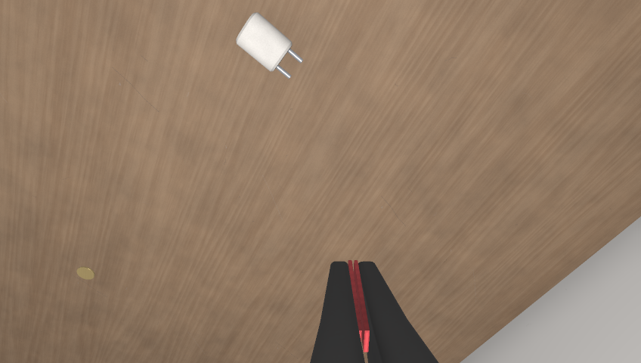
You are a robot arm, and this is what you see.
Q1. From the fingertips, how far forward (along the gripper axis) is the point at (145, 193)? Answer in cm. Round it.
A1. 26 cm

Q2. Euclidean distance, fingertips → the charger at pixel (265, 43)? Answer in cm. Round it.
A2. 24 cm

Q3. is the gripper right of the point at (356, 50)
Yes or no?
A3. no

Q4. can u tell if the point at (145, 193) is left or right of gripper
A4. left

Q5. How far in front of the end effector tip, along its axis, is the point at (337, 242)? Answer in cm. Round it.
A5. 27 cm

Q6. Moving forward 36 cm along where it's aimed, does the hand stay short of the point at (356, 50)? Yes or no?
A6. no

